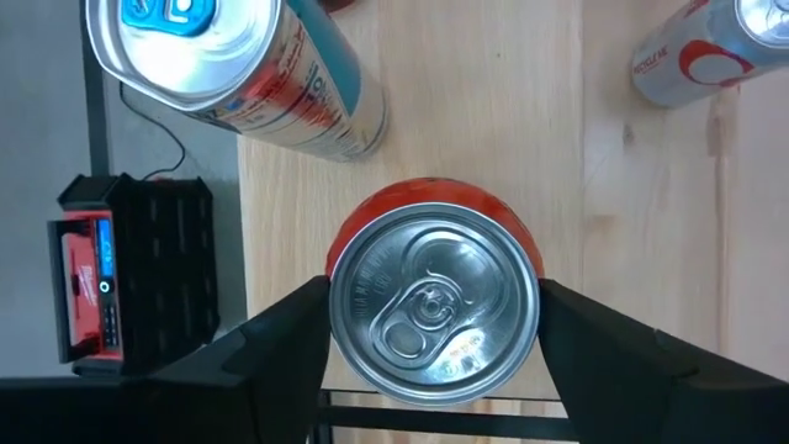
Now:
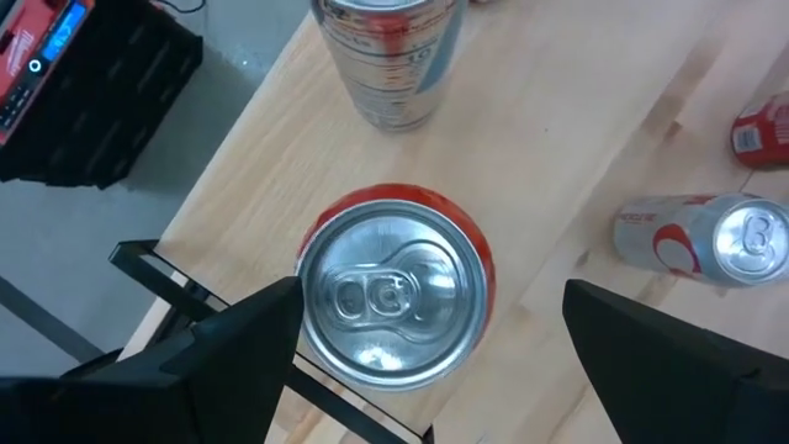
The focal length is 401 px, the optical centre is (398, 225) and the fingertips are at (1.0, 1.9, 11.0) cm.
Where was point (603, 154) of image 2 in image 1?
[567, 33]
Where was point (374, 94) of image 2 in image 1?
[317, 142]
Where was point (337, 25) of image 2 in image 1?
[223, 121]
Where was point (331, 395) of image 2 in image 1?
[478, 419]
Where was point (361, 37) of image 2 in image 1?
[251, 115]
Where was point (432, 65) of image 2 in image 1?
[339, 86]
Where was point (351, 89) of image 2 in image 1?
[303, 150]
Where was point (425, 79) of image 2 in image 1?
[345, 100]
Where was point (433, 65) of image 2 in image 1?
[340, 85]
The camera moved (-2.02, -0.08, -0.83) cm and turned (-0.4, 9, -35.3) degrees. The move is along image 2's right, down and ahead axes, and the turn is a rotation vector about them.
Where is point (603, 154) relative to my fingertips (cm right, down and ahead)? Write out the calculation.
Same point in image 1: (567, 33)
Lens distortion: small
Corrected for the turn = (567, 33) rotated by (0.4, -9, 35.3) degrees = (574, 149)
Disparity in x = 574 - 603 = -29 px
Pixels from centre = 574 - 398 = 176 px
Depth = (focal length * move right - pixels from centre * move ahead) / disparity = (401 * (-2.02) - 176 * (-0.83)) / (-29) = (-810.02 - (-146.08)) / (-29) = -663.94 / (-29) = 22.9 cm
Right of the camera = (x - centre x) * depth / focal length = (603 - 398) * 22.9 / 401 = 11.7 cm
Down from the camera = (y - centre y) * depth / focal length = (154 - 225) * 22.9 / 401 = -4.1 cm
Offset = (right, down, depth) - fingertips = (11.7, -4.1, 22.9) - (1.0, 1.9, 11.0) = (10.7, -6.0, 11.9) cm
Would closing now pinch that exact spot? no
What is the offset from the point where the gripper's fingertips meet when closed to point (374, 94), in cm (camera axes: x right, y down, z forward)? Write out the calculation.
Same point in image 1: (317, 142)
Lens distortion: small
Corrected for the turn = (317, 142) rotated by (0.4, -9, 35.3) degrees = (320, 85)
Disparity in x = 320 - 374 = -54 px
Pixels from centre = 320 - 398 = -78 px
Depth = (focal length * move right - pixels from centre * move ahead) / disparity = (401 * (-2.02) - (-78) * (-0.83)) / (-54) = (-810.02 - 64.74) / (-54) = -874.76 / (-54) = 16.2 cm
Right of the camera = (x - centre x) * depth / focal length = (374 - 398) * 16.2 / 401 = -1.0 cm
Down from the camera = (y - centre y) * depth / focal length = (94 - 225) * 16.2 / 401 = -5.3 cm
Offset = (right, down, depth) - fingertips = (-1.0, -5.3, 16.2) - (1.0, 1.9, 11.0) = (-2.0, -7.2, 5.2) cm
Would closing now pinch that exact spot? no
